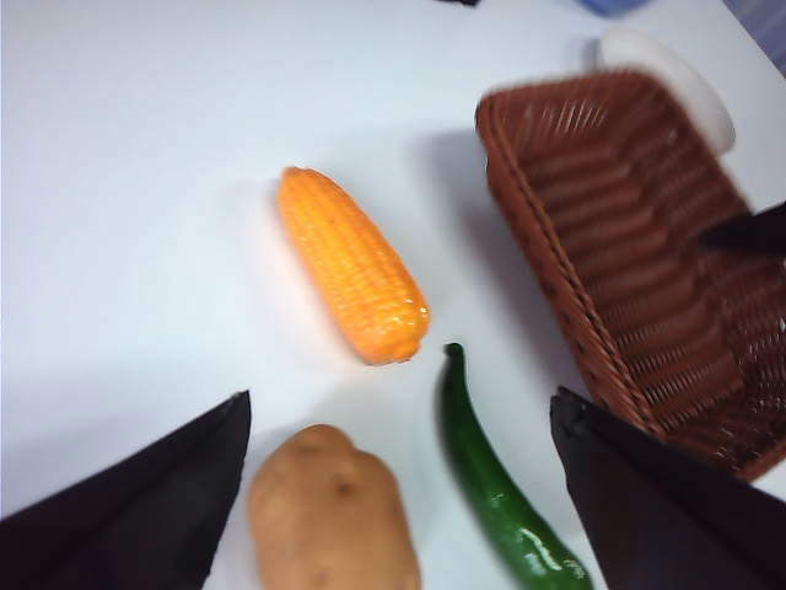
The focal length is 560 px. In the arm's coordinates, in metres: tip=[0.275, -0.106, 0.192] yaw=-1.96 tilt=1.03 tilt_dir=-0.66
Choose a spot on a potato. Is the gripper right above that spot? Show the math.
Potato: at (326, 510)
Where the gripper would land: (289, 517)
Offset right in the image ≈ 0.013 m
Offset up in the image ≈ 0.003 m
Image right, in the arm's axes = (cos(yaw), sin(yaw)) = (cos(-1.96), sin(-1.96)) = (-0.379, -0.925)
Image up, in the arm's axes = (-sin(yaw), cos(yaw)) = (0.925, -0.379)
Move = offset right × image right + offset up × image up = 0.013 × (-0.379, -0.925) + 0.003 × (0.925, -0.379) = (-0.002, -0.013) m
Goal = tip + move = (0.275, -0.106) + (-0.002, -0.013) = (0.273, -0.119) m
Distance to move = √((-0.002)² + (-0.013)²) = 0.013 m
Lined up (within 0.02 m)? 0.013 < 0.02, so yes
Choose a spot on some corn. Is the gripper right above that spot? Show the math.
Corn: at (375, 301)
Where the gripper would land: (289, 517)
Offset right in the image ≈ 0.036 m
Offset up in the image ≈ 0.117 m
Image right, in the arm's axes = (cos(yaw), sin(yaw)) = (cos(-1.96), sin(-1.96)) = (-0.379, -0.925)
Image up, in the arm's axes = (-sin(yaw), cos(yaw)) = (0.925, -0.379)
Move = offset right × image right + offset up × image up = 0.036 × (-0.379, -0.925) + 0.117 × (0.925, -0.379) = (0.095, -0.078) m
Goal = tip + move = (0.275, -0.106) + (0.095, -0.078) = (0.370, -0.184) m
Distance to move = √(0.095² + (-0.078)²) = 0.123 m
Lined up (within 0.02 m)? 0.123 ≥ 0.02, so no
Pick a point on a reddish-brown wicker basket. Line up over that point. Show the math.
Reddish-brown wicker basket: at (607, 183)
Where the gripper would land: (289, 517)
Offset right in the image ≈ 0.229 m
Offset up in the image ≈ 0.277 m
Image right, in the arm's axes = (cos(yaw), sin(yaw)) = (cos(-1.96), sin(-1.96)) = (-0.379, -0.925)
Image up, in the arm's axes = (-sin(yaw), cos(yaw)) = (0.925, -0.379)
Move = offset right × image right + offset up × image up = 0.229 × (-0.379, -0.925) + 0.277 × (0.925, -0.379) = (0.169, -0.317) m
Goal = tip + move = (0.275, -0.106) + (0.169, -0.317) = (0.444, -0.423) m
Distance to move = √(0.169² + (-0.317)²) = 0.359 m
Lined up to begin with (within 0.02 m)? 0.359 ≥ 0.02, so no
